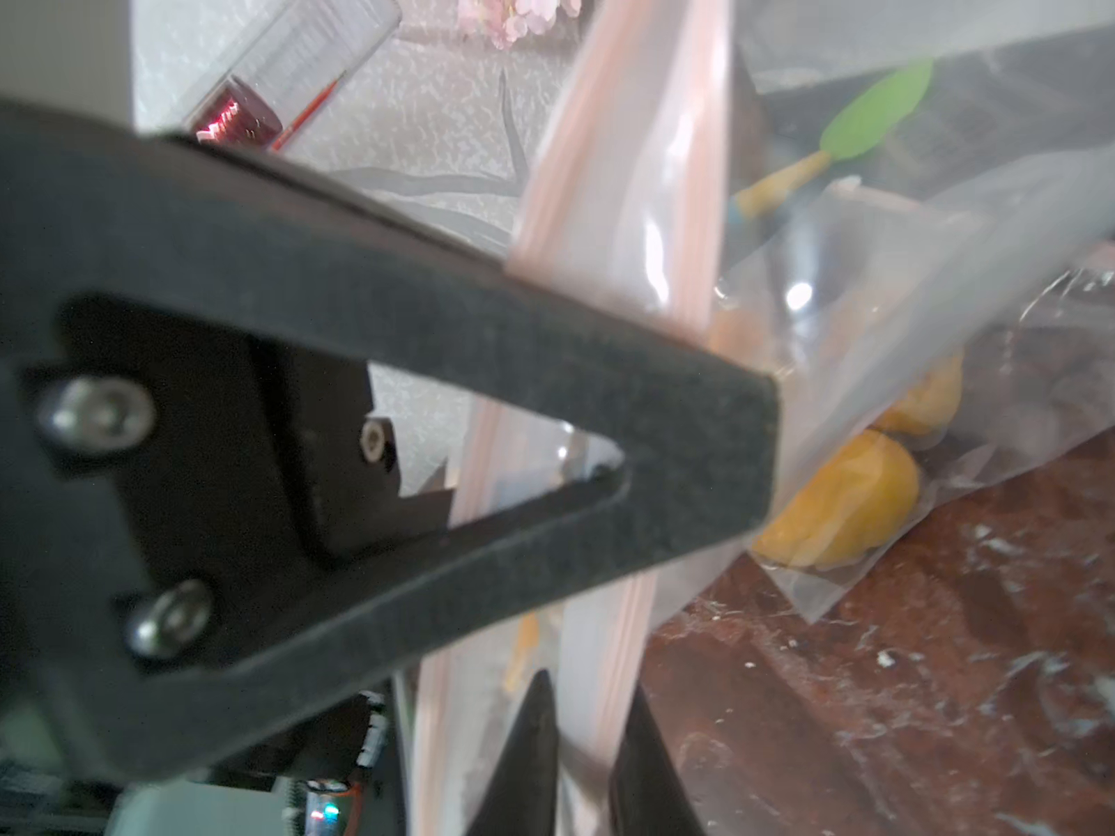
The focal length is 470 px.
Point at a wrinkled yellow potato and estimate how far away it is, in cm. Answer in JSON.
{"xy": [844, 515], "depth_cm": 21.9}
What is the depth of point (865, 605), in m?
0.237
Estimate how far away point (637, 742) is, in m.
0.072
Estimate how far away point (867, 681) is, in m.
0.220
